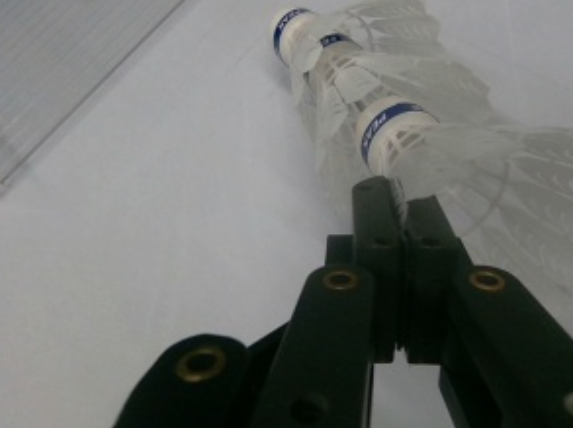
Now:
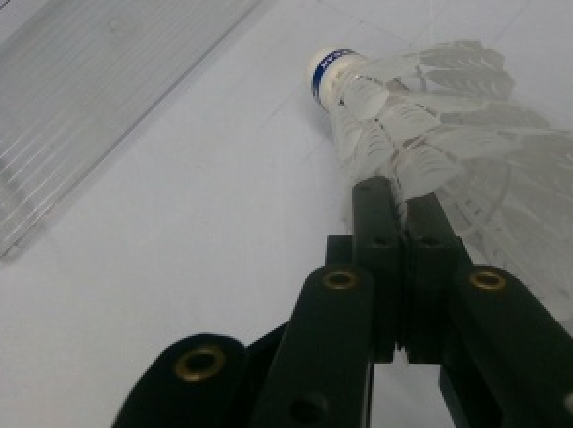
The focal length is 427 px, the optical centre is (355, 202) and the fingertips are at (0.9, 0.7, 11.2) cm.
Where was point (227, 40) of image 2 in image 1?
out of view
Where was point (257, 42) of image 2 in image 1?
out of view
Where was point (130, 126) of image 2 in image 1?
[105, 74]
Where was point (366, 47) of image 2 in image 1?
[320, 3]
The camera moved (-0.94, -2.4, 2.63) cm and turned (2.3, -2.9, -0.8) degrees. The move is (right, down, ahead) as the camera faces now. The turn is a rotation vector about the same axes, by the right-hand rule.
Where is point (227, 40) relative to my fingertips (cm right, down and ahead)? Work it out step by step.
Same point in image 1: out of view, so can't triangulate
Depth by eye ≈ 22.1 cm
Right of the camera = (x - centre x) * depth / focal length = (227 - 355) * 22.1 / 427 = -6.6 cm
Down from the camera = (y - centre y) * depth / focal length = (40 - 202) * 22.1 / 427 = -8.4 cm
Offset = (right, down, depth) - fingertips = (-6.6, -8.4, 22.1) - (0.9, 0.7, 11.2) = (-7.5, -9.1, 10.9) cm
Between the fingers? no
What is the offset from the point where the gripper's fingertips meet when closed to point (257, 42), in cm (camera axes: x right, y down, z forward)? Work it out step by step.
Same point in image 1: out of view, so can't triangulate
Depth by eye ≈ 21.5 cm
Right of the camera ≈ -5.0 cm
Down from the camera ≈ -8.2 cm
Offset = (right, down, depth) - fingertips = (-5.0, -8.2, 21.5) - (0.9, 0.7, 11.2) = (-5.9, -8.9, 10.3) cm
Between the fingers? no
